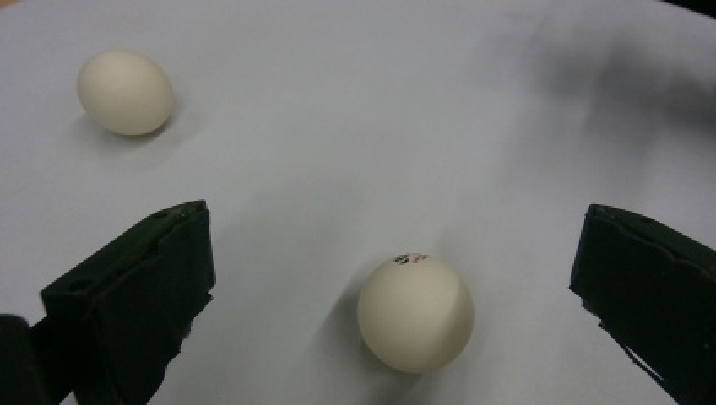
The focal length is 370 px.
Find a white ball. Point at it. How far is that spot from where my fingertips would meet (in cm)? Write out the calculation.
Where the fingertips would meet: at (389, 227), depth ≈ 11.4 cm
White ball: at (416, 309), depth ≈ 11.3 cm
Forward = object depth - fingertip depth = 11.3 - 11.4 = -0.1 cm
Right of the fingertips ≈ 0.8 cm
Down from the fingertips ≈ 2.5 cm
Distance = sqrt(forward^2 + right^2 + down^2) = sqrt((-0.1)^2 + 0.8^2 + 2.5^2) = 2.6 cm
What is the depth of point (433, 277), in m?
0.12
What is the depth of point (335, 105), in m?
0.22
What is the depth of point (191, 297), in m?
0.08
